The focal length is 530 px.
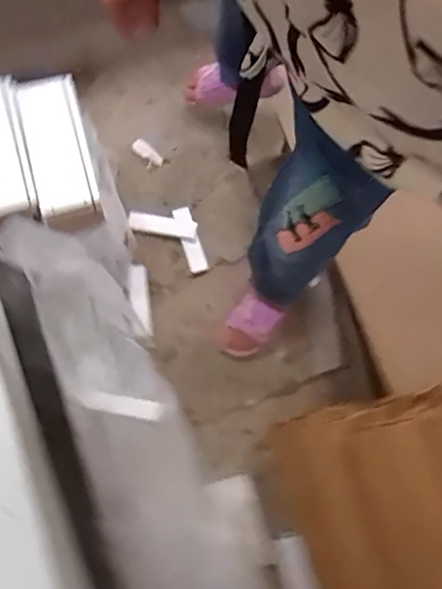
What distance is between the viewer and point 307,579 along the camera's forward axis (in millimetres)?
1050

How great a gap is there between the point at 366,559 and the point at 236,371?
530 mm

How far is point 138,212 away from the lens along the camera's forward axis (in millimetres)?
1251

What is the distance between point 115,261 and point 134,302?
0.343ft

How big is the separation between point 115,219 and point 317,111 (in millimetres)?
839

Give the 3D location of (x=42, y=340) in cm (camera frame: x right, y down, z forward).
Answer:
(-36.6, 9.4, 106.2)

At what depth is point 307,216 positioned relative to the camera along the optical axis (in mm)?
750

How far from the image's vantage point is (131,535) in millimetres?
1020

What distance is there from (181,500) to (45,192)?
26.42 inches

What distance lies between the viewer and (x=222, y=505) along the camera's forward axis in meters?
1.077

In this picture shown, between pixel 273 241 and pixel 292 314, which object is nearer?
pixel 273 241

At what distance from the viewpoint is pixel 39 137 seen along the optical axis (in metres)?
1.061

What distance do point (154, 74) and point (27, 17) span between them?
0.411m

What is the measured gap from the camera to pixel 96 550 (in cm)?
99.5

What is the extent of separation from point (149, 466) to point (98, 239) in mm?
501

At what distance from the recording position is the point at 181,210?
4.185ft

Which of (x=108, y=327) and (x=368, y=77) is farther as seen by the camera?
(x=108, y=327)

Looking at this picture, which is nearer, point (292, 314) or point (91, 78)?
point (292, 314)

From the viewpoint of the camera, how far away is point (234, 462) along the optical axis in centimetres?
111.0

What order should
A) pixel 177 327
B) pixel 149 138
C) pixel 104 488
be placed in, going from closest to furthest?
pixel 104 488 → pixel 177 327 → pixel 149 138

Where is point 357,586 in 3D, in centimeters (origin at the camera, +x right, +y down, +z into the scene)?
(19.9, 43.0, 81.0)

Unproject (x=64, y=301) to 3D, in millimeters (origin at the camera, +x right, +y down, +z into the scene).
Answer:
(-334, 15, 1107)

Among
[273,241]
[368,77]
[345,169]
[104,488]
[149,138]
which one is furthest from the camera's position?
[149,138]
